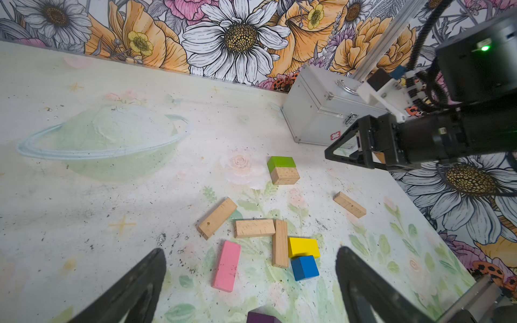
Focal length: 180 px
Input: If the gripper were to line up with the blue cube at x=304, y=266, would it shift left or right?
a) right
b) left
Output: a
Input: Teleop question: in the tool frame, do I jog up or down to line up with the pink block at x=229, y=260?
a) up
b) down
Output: b
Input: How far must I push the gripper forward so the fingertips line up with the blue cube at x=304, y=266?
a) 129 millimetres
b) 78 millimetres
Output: a
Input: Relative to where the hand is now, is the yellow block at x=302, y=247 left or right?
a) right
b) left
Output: a
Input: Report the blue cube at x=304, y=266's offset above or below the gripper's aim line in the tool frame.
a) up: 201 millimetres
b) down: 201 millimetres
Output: b
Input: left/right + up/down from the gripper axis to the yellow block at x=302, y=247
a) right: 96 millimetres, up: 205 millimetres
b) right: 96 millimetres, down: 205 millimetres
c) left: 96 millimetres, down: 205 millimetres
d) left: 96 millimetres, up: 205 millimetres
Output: b
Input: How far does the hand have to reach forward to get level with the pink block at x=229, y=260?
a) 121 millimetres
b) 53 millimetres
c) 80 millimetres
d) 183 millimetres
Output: a
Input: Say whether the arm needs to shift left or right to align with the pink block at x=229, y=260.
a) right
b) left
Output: b
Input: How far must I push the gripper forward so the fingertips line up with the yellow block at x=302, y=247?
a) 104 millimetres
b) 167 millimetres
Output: b
